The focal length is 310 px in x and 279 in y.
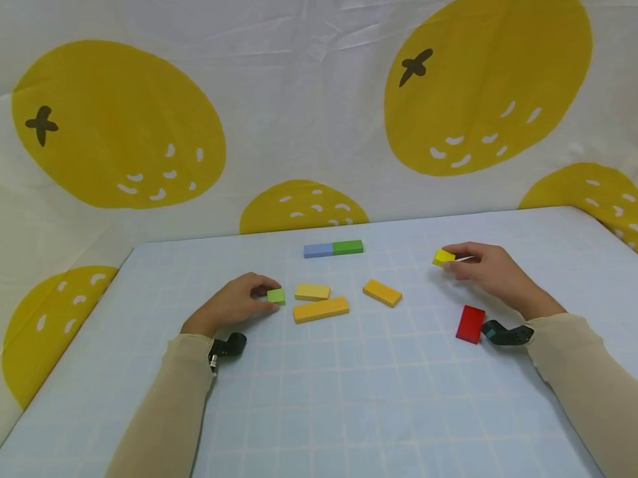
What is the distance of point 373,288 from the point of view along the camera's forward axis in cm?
54.4

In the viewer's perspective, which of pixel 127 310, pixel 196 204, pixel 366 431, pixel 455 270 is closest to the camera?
pixel 366 431

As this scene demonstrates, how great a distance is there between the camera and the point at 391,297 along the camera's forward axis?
0.522 meters

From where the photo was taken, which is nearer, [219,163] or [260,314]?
[260,314]

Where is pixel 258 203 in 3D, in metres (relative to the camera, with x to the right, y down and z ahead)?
(-0.133, -0.086, 0.670)

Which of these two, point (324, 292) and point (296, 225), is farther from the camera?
point (296, 225)

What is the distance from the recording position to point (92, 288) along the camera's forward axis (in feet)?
1.879

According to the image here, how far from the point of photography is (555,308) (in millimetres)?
389

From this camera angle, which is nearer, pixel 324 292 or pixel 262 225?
pixel 324 292

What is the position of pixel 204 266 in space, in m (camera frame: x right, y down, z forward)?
(-0.241, 0.065, 0.641)

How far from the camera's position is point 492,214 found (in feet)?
2.269

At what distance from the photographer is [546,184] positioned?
25.40 inches

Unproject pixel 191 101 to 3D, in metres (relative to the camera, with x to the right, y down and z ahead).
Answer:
(-0.215, -0.258, 0.515)

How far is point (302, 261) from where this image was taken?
2.044ft

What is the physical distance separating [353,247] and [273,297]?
197 millimetres

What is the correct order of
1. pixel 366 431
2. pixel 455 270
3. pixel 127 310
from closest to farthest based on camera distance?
pixel 366 431
pixel 455 270
pixel 127 310

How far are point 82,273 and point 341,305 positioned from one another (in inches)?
18.60

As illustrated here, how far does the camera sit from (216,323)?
0.438 metres

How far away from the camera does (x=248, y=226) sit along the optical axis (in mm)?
711

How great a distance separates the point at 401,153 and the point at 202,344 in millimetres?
501

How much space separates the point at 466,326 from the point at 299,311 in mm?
256

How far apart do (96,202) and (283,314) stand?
18.72 inches

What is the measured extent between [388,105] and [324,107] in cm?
11.1
